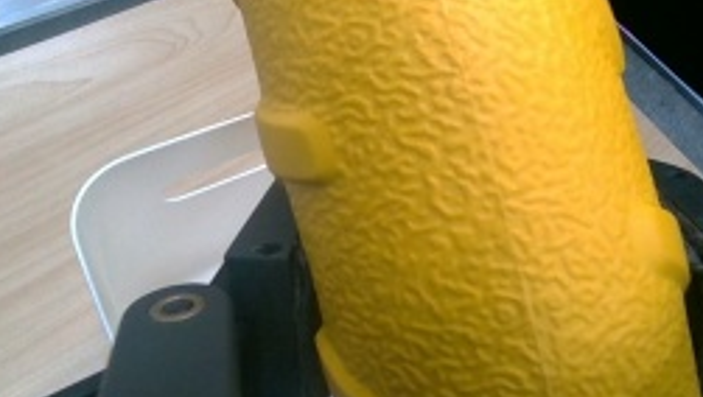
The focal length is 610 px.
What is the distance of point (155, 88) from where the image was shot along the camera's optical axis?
1.658ft

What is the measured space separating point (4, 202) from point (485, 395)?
45.0cm

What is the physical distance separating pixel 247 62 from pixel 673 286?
1.632ft

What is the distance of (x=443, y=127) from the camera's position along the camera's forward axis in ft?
0.210

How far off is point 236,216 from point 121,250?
0.078 meters

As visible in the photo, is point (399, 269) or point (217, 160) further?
point (217, 160)

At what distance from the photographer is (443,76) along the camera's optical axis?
64mm

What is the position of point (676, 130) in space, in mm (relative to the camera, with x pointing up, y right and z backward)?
(177, 825, -1447)

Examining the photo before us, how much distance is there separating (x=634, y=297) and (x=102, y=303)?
261 millimetres

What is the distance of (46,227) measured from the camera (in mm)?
439

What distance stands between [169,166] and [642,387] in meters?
0.294

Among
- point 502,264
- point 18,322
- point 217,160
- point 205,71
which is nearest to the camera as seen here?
point 502,264

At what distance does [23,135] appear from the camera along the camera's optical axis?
466mm

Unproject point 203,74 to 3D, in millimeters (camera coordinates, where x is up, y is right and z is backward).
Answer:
(101, -118, -519)

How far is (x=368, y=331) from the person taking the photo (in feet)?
0.228

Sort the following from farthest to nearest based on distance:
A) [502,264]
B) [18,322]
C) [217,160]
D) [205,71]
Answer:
[205,71]
[18,322]
[217,160]
[502,264]

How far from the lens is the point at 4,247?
42.8cm

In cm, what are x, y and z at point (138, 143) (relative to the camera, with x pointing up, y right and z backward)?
(4.0, -15.5, -48.0)

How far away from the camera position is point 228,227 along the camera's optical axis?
0.417 meters

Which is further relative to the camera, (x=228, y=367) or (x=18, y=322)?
(x=18, y=322)

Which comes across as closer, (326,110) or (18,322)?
(326,110)

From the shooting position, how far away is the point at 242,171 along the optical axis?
379 mm

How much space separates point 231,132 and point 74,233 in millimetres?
90
